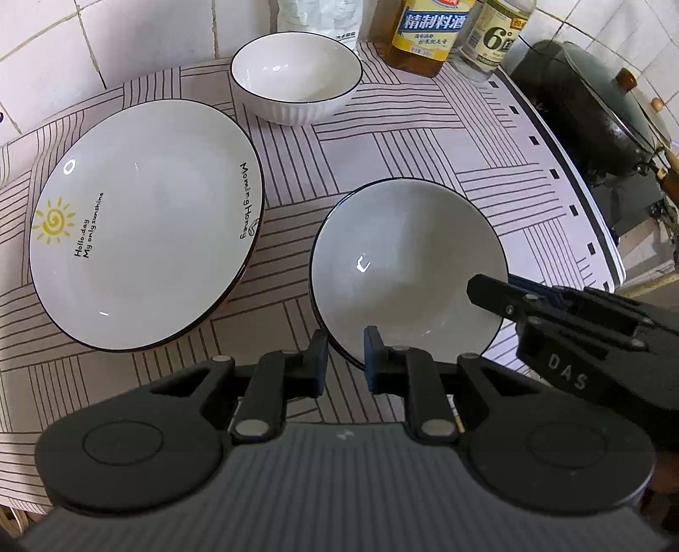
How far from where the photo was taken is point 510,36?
27.9cm

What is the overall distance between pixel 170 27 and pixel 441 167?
33.7cm

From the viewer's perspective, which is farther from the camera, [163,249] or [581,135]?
[581,135]

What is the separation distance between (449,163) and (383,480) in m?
0.314

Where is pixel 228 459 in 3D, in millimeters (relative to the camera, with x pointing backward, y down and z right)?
(-50, 35, -22)

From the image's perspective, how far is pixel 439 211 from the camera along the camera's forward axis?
0.204 meters

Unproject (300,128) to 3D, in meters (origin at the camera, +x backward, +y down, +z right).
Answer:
(-0.280, -0.139, -0.041)

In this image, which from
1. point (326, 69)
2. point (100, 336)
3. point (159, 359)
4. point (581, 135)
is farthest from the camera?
point (581, 135)

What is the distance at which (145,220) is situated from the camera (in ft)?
0.724

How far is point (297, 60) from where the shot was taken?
0.873 feet

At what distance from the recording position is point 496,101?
36.1 cm

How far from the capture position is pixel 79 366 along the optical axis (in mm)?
182

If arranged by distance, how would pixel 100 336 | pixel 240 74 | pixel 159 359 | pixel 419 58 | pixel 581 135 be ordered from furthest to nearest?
pixel 581 135 > pixel 419 58 > pixel 240 74 > pixel 159 359 > pixel 100 336

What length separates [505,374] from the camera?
8.1cm

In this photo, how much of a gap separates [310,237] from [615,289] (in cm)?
41.0

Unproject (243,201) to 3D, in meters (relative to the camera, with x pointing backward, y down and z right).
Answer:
(-0.211, -0.050, -0.070)

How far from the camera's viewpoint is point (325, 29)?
0.258 m

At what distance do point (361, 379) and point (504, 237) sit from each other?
198 mm

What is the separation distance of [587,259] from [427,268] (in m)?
0.266

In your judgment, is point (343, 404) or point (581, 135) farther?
point (581, 135)

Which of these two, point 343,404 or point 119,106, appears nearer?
point 343,404

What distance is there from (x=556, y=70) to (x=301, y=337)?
0.546 meters

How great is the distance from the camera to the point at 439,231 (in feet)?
0.682
